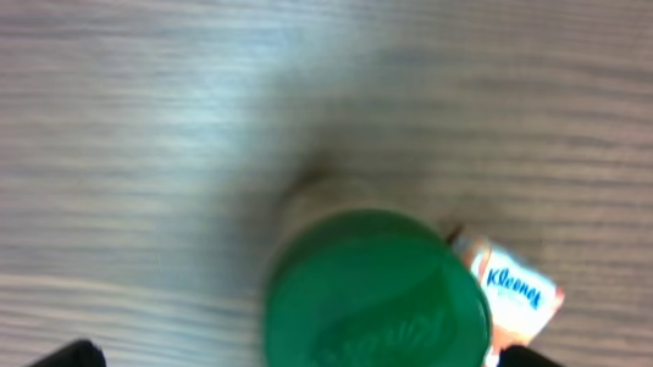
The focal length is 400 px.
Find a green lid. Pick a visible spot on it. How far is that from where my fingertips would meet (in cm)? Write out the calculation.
Where the fingertips would meet: pixel (308, 363), depth ~ 9.5 cm
Green lid: pixel (378, 322), depth ~ 10.5 cm
Forward = object depth - fingertip depth = 10.5 - 9.5 = 1.0 cm
Right of the fingertips ~ 1.9 cm
Down from the fingertips ~ -0.7 cm
Distance = sqrt(forward**2 + right**2 + down**2) = sqrt(1.0**2 + 1.9**2 + (-0.7)**2) = 2.3 cm
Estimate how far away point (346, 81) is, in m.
0.167
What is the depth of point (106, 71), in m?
0.161
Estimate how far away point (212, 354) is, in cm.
20.1
